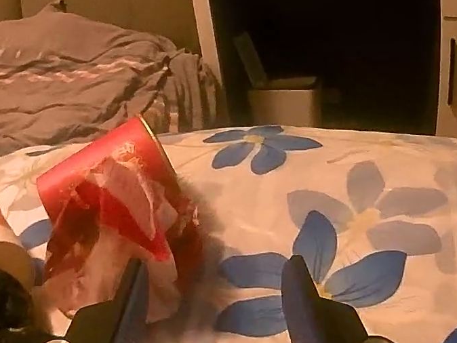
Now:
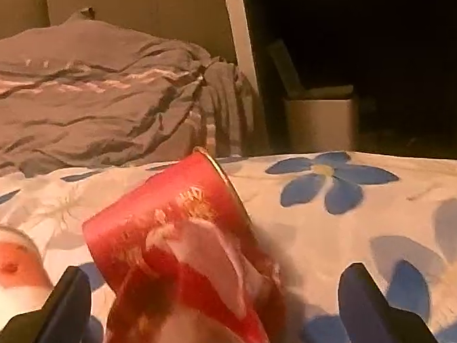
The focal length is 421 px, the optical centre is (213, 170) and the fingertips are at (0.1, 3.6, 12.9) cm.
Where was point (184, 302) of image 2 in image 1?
[106, 225]
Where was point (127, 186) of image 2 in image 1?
[78, 149]
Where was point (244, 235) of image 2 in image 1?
[169, 185]
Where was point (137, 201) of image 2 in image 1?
[83, 158]
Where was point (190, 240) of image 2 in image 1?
[110, 172]
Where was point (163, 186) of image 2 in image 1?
[104, 144]
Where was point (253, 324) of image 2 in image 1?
[161, 242]
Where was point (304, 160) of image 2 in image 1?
[240, 131]
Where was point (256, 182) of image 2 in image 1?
[194, 149]
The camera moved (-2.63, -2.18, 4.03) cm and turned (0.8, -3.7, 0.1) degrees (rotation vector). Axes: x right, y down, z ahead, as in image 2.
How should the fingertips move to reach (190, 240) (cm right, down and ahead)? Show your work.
Same point in image 1: (110, 172)
Lens distortion: small
Corrected for the turn = (110, 172) rotated by (-0.8, 3.7, -0.1) degrees = (138, 178)
Disparity in y = 178 - 240 = -62 px
Pixels from centre = 178 - 170 = 8 px
Depth = (focal length * move down - pixels from centre * move ahead) / disparity = (421 * (-2.18) - 8 * 4.03) / (-62) = (-917.78 - 32.24) / (-62) = -950.02 / (-62) = 15.3 cm
Right of the camera = (x - centre x) * depth / focal length = (190 - 213) * 15.3 / 421 = -0.8 cm
Down from the camera = (y - centre y) * depth / focal length = (240 - 170) * 15.3 / 421 = 2.5 cm
Offset = (right, down, depth) - fingertips = (-0.8, 2.5, 15.3) - (0.1, 3.6, 12.9) = (-0.9, -1.1, 2.4) cm
Would the fingertips close on that exact spot? no
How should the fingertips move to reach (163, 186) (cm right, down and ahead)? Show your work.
Same point in image 1: (104, 144)
Lens distortion: small
Corrected for the turn = (104, 144) rotated by (-0.8, 3.7, -0.1) degrees = (133, 150)
Disparity in y = 150 - 186 = -36 px
Pixels from centre = 150 - 170 = -20 px
Depth = (focal length * move down - pixels from centre * move ahead) / disparity = (421 * (-2.18) - (-20) * 4.03) / (-36) = (-917.78 - (-80.6)) / (-36) = -837.18 / (-36) = 23.3 cm
Right of the camera = (x - centre x) * depth / focal length = (163 - 213) * 23.3 / 421 = -2.8 cm
Down from the camera = (y - centre y) * depth / focal length = (186 - 170) * 23.3 / 421 = 0.9 cm
Offset = (right, down, depth) - fingertips = (-2.8, 0.9, 23.3) - (0.1, 3.6, 12.9) = (-2.9, -2.7, 10.4) cm
Would the fingertips close on that exact spot? no
